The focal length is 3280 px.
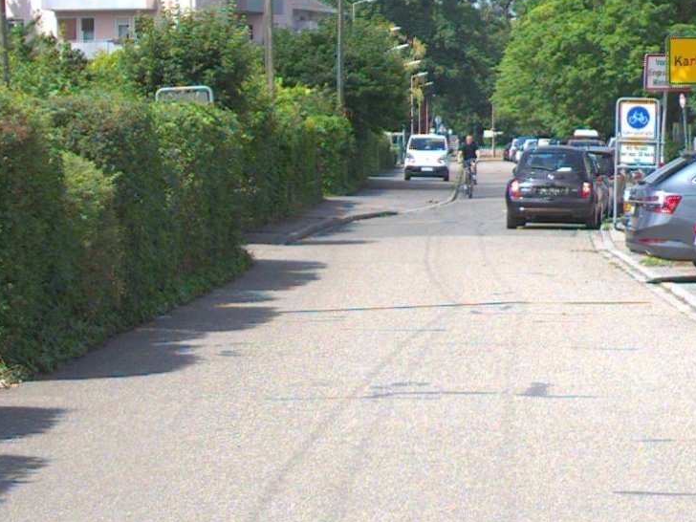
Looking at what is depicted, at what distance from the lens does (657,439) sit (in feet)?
53.8

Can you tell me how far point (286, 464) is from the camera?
15086mm

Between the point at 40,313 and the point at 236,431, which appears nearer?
the point at 236,431

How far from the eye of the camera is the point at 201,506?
13.3 m

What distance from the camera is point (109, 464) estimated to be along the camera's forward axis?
1511cm

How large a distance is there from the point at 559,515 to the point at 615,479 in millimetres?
1475

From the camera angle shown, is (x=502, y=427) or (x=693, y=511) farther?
(x=502, y=427)

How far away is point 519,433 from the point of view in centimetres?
1672

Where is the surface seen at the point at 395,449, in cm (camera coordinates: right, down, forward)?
(23, 90, 1578)

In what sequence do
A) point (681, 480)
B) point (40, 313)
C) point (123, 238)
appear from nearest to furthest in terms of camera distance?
point (681, 480) < point (40, 313) < point (123, 238)

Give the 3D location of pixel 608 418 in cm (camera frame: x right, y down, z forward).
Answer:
(140, 84, 1761)

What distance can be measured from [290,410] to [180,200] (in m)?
9.31

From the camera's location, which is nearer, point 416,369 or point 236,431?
point 236,431

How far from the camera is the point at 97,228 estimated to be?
2255 centimetres

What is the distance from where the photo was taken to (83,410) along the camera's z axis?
18.0m

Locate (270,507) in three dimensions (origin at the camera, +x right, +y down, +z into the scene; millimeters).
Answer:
(-316, 993, 13358)

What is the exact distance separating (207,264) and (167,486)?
16.8 metres

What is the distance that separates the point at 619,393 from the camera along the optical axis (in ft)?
63.6

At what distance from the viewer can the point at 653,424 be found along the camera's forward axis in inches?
679

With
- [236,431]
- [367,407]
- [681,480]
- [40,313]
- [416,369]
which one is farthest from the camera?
[416,369]

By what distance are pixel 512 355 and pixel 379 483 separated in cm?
856

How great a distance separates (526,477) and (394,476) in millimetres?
590

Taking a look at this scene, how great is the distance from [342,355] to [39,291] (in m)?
3.27
